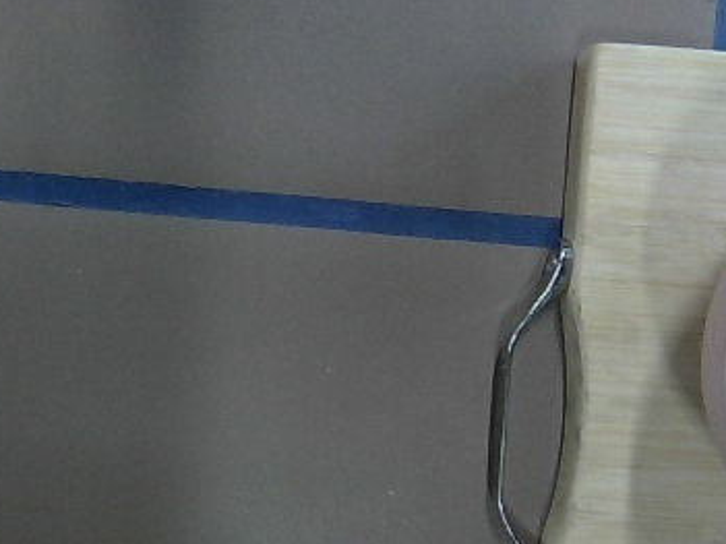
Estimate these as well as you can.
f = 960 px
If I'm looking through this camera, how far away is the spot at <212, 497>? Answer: approx. 0.307 metres
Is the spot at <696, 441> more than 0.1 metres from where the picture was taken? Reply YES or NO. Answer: YES
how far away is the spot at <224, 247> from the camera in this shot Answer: approx. 0.304 metres
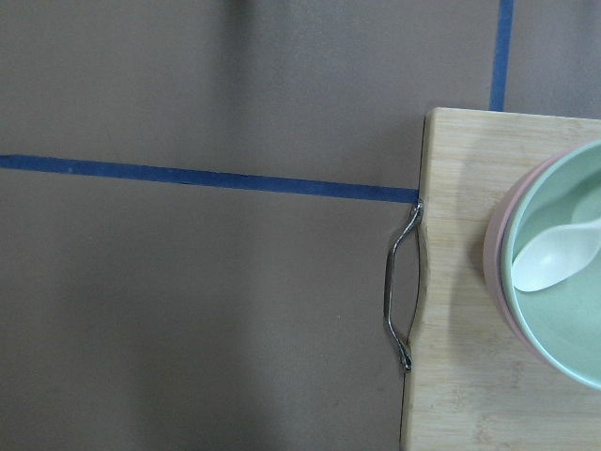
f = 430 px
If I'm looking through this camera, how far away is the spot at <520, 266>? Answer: approx. 0.265 metres
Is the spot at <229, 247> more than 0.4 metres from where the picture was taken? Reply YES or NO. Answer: NO
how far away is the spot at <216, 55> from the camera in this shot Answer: approx. 0.294 metres
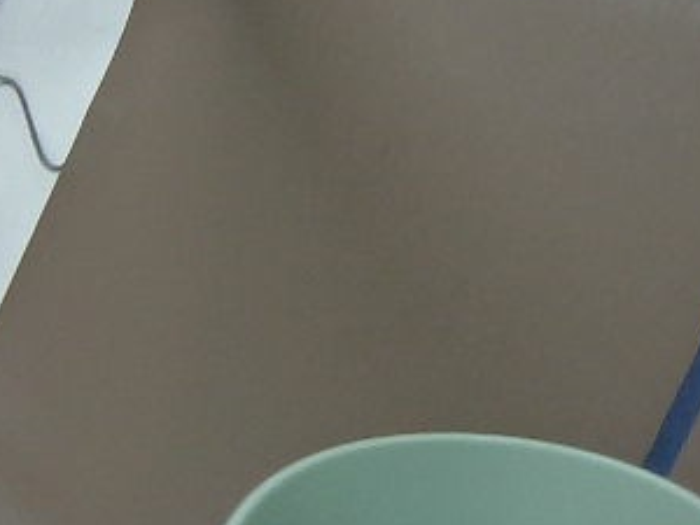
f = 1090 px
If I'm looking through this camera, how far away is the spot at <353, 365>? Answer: approx. 0.433 metres
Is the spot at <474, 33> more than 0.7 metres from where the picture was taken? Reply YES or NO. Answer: NO
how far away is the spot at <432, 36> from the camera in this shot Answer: approx. 0.475 metres
